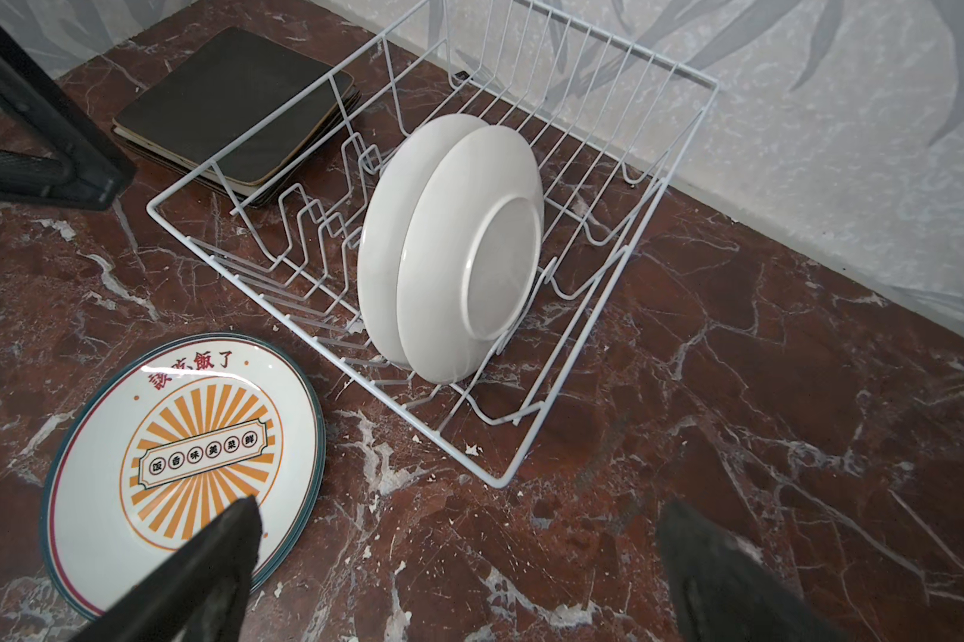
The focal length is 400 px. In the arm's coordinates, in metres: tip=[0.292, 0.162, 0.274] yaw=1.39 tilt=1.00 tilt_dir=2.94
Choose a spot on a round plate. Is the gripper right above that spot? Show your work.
Round plate: at (184, 471)
Spot straight below the gripper: (435, 532)
Gap right in the picture ≈ -0.204 m
Gap up in the picture ≈ 0.040 m
Picture right, in the arm's axes = (cos(yaw), sin(yaw)) = (cos(1.39), sin(1.39)) = (0.180, 0.984)
Picture up, in the arm's axes = (-sin(yaw), cos(yaw)) = (-0.984, 0.180)
Move = gap right × picture right + gap up × picture up = -0.204 × (0.180, 0.984) + 0.040 × (-0.984, 0.180) = (-0.076, -0.194) m
Target = tip + move = (0.292, 0.162) + (-0.076, -0.194) = (0.216, -0.032) m
Distance to move = √((-0.076)² + (-0.194)²) = 0.208 m
Lined up (within 0.02 m)? 0.208 ≥ 0.02, so no
